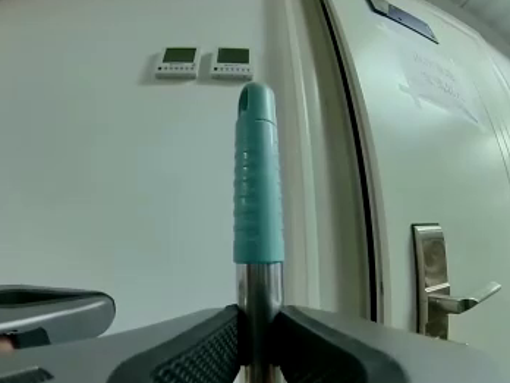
Tell me the width of the teal grip at pixel (255,187) in the real world. Use a full sentence. Edge to edge, the teal grip at pixel (255,187) spans 2.2 centimeters.
How far away does the teal grip at pixel (255,187) sit from the point where this was shot? Use a full sentence. The teal grip at pixel (255,187) sits 10.7 centimeters from the camera.
